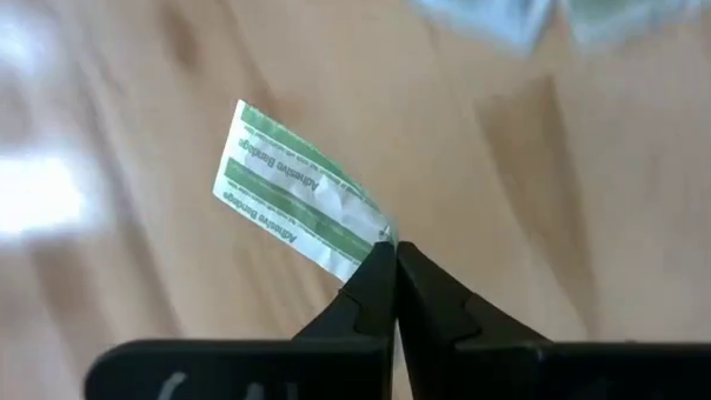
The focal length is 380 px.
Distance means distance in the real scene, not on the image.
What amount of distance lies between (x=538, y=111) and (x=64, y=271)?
266 mm

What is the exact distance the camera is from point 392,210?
16.9 cm

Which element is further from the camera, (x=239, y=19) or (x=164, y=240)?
(x=164, y=240)

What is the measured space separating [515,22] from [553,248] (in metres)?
0.092

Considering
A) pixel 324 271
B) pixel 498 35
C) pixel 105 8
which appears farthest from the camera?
pixel 105 8

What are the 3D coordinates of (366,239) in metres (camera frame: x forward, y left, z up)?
(0.112, -0.003, -0.012)

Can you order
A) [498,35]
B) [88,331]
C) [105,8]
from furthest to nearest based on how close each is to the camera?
[88,331] → [105,8] → [498,35]

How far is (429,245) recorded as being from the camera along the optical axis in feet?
0.544

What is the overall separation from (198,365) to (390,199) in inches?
5.46

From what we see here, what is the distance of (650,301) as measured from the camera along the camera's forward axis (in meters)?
0.144

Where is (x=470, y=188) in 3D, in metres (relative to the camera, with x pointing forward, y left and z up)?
(0.159, -0.048, 0.005)

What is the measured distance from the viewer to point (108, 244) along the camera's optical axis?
0.700 ft

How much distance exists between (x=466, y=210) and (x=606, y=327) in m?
0.072

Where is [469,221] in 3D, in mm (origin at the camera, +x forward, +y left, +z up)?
(160, -48, -9)

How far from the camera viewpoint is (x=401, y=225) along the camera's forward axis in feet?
0.552

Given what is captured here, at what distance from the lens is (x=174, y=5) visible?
19.0 centimetres

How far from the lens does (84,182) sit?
0.704 ft

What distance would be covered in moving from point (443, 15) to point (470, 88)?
0.032m

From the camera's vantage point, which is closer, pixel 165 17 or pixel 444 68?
pixel 444 68

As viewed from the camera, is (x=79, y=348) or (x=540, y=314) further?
(x=79, y=348)

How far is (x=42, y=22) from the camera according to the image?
21.3cm

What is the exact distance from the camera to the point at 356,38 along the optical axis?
0.167 meters

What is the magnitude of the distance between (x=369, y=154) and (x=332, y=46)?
2.01 inches
